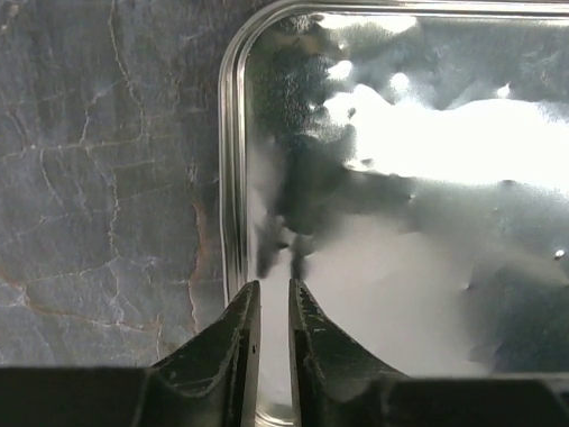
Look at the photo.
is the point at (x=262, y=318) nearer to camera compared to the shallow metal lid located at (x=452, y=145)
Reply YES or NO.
NO.
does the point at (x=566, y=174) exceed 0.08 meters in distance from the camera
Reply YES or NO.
YES.
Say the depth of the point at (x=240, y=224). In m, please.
About 0.144 meters from the camera.
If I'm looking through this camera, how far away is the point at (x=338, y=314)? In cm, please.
Looks like 16.4 centimeters.
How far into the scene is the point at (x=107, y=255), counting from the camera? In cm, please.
Somewhere near 14.8 centimeters.
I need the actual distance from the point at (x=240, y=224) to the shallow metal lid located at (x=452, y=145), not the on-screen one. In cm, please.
~6.9 centimeters
